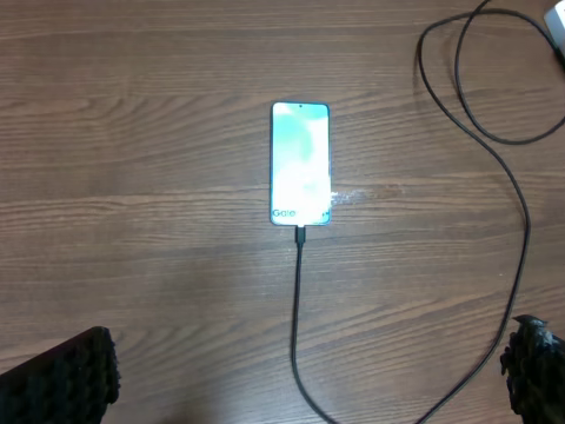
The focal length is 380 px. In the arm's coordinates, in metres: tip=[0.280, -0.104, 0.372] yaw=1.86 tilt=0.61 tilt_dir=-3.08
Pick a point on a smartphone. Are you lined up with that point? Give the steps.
Smartphone: at (300, 119)
Going straight down, the gripper lands at: (249, 281)
Error right in the image ≈ 0.059 m
Error up in the image ≈ 0.205 m
Image right, in the arm's axes = (cos(yaw), sin(yaw)) = (cos(1.86), sin(1.86)) = (-0.285, 0.958)
Image up, in the arm's axes = (-sin(yaw), cos(yaw)) = (-0.958, -0.285)
Move = error right × image right + error up × image up = 0.059 × (-0.285, 0.958) + 0.205 × (-0.958, -0.285) = (-0.213, -0.002) m
Target = tip + move = (0.280, -0.104) + (-0.213, -0.002) = (0.067, -0.106) m
Distance to move = √((-0.213)² + (-0.002)²) = 0.213 m
Lined up (within 0.02 m)? 0.213 ≥ 0.02, so no
